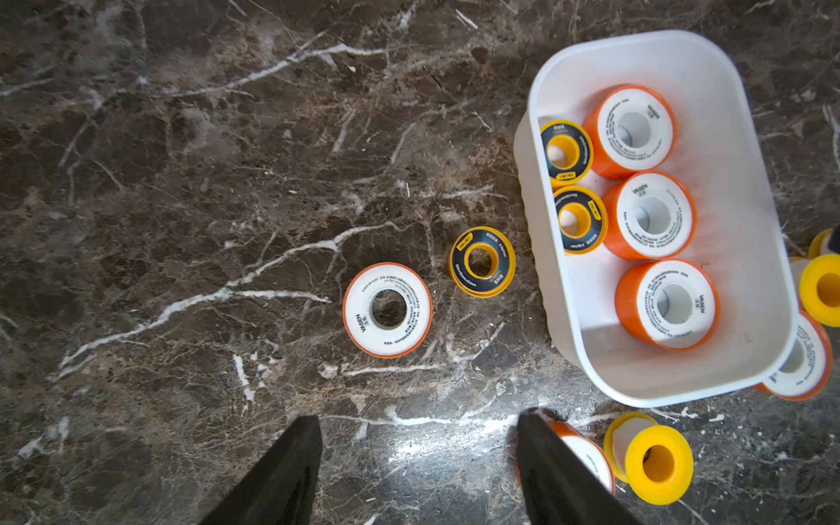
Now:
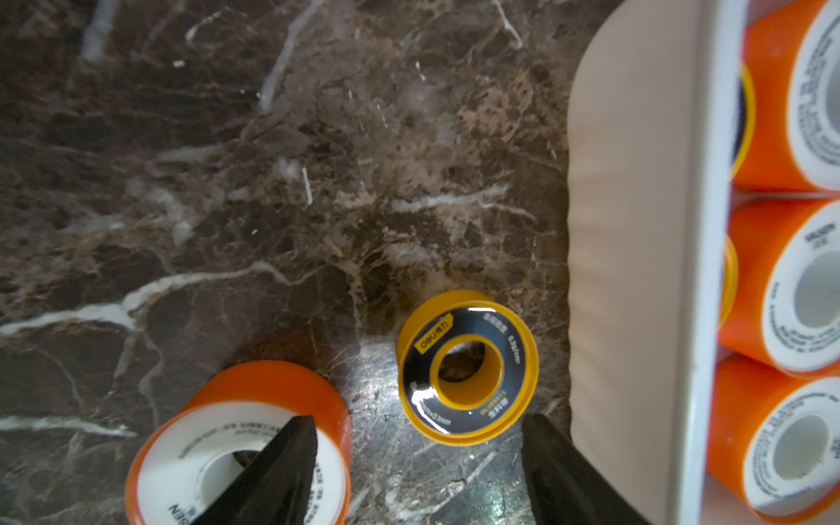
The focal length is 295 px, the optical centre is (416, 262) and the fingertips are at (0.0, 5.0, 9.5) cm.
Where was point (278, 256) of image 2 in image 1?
[396, 219]
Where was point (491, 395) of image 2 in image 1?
[494, 272]
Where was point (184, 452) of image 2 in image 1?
[364, 288]
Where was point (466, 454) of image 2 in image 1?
[488, 322]
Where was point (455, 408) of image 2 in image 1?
[477, 278]
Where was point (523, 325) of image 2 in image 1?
[505, 239]
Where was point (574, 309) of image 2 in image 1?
[531, 236]
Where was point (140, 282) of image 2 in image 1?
[341, 231]
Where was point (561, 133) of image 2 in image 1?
[514, 162]
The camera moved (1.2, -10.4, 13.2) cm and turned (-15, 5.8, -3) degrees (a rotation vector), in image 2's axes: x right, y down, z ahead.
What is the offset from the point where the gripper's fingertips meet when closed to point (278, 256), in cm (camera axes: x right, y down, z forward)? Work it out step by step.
In image 1: (396, 219)
Lens distortion: small
Corrected for the turn = (396, 219) rotated by (15, -5.8, 3) degrees = (367, 132)
Disparity in y = 132 − 256 = -124 px
Pixels from centre = 132 − 262 = -130 px
Depth = (focal length × move down − pixels from centre × move ahead) / disparity = (295 × (-10.4) − (-130) × 13.2) / (-124) = (-3068 − (-1716)) / (-124) = -1352 / (-124) = 10.9 cm
Right of the camera = (x − centre x) × depth / focal length = (278 − 416) × 10.9 / 295 = -5.1 cm
Down from the camera = (y − centre y) × depth / focal length = (256 − 262) × 10.9 / 295 = -0.2 cm
From the fingertips = (right, down, depth) − fingertips = (-5.1, -0.2, 10.9) − (0.0, 5.0, 9.5) = (-5.1, -5.2, 1.4) cm
Between the fingers? no
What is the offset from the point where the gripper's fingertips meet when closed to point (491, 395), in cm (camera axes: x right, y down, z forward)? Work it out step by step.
In image 1: (494, 272)
Lens distortion: small
Corrected for the turn = (494, 272) rotated by (15, -5.8, 3) degrees = (466, 198)
Disparity in y = 198 − 395 = -197 px
Pixels from centre = 198 − 262 = -64 px
Depth = (focal length × move down − pixels from centre × move ahead) / disparity = (295 × (-10.4) − (-64) × 13.2) / (-197) = (-3068 − (-844.8)) / (-197) = -2223.2 / (-197) = 11.3 cm
Right of the camera ≈ 2.9 cm
Down from the camera ≈ 4.8 cm
From the fingertips = (right, down, depth) − fingertips = (2.9, 4.8, 11.3) − (0.0, 5.0, 9.5) = (2.9, -0.2, 1.8) cm
Between the fingers? no
